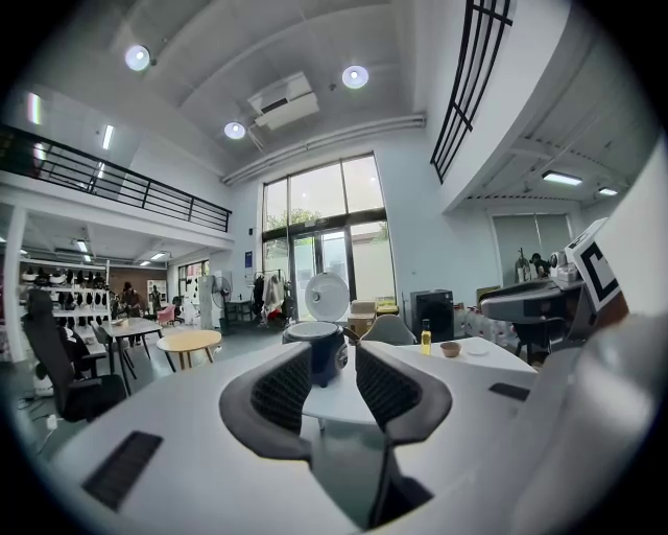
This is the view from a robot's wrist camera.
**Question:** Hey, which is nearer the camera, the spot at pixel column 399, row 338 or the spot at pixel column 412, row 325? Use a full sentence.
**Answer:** Of the two, the spot at pixel column 399, row 338 and the spot at pixel column 412, row 325, the one nearest the camera is the spot at pixel column 399, row 338.

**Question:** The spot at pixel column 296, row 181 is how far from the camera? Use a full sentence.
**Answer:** The range from the camera to the spot at pixel column 296, row 181 is 5.17 m.

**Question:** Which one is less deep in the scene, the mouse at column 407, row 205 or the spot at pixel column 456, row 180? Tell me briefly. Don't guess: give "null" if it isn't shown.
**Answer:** null

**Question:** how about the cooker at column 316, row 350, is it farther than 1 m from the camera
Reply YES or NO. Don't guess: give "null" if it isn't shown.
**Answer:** NO

